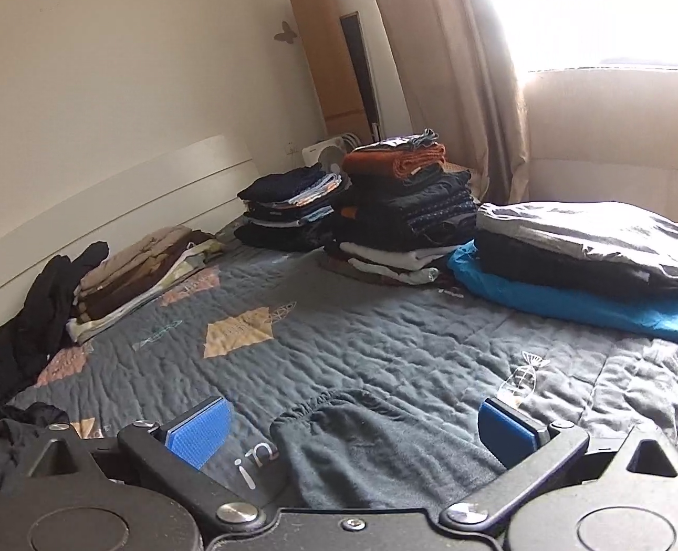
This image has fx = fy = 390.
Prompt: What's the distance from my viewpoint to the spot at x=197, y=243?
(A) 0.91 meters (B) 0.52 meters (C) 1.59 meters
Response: (C)

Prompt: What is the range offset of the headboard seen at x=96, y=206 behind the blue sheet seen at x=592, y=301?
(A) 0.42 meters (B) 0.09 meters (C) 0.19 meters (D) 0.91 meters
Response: (D)

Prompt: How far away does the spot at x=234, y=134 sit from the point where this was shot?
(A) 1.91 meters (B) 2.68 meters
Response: (A)

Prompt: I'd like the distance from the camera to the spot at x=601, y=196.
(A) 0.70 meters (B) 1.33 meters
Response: (B)

